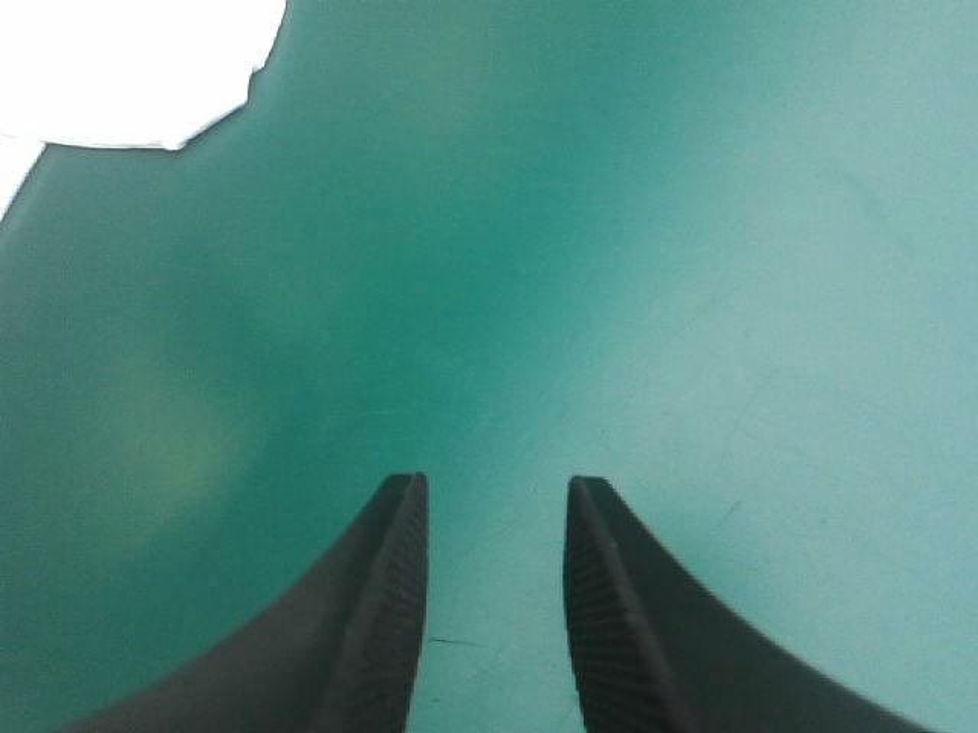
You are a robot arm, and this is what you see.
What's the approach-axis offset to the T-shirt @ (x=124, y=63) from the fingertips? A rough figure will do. 38 centimeters
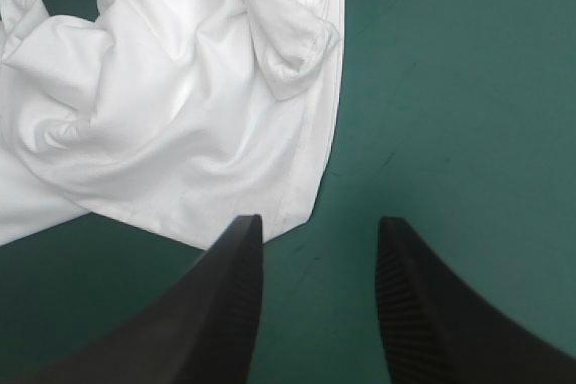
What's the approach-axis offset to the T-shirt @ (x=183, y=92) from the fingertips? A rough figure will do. 23 centimeters
